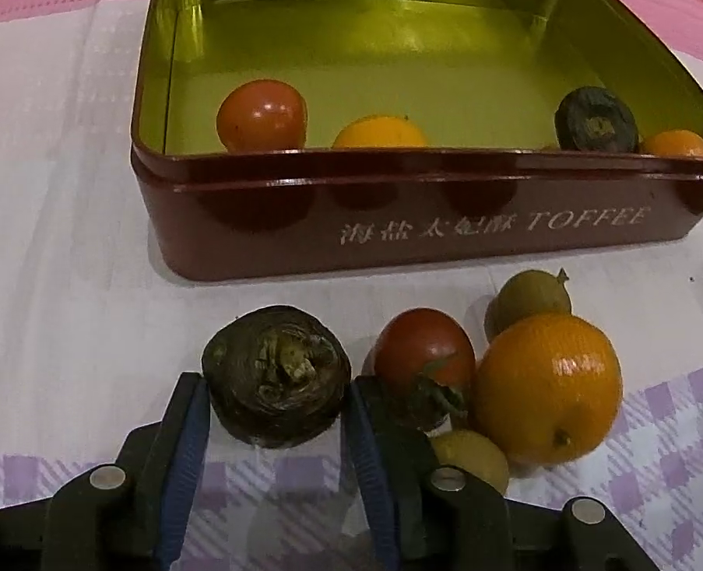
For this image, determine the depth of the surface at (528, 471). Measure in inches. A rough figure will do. 5 in
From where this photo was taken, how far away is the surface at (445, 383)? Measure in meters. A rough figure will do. 0.11 m
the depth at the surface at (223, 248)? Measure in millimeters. 127 mm
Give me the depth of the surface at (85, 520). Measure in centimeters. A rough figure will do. 6 cm
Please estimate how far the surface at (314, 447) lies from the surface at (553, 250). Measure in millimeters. 110 mm
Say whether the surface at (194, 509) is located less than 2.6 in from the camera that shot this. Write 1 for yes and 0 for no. 0
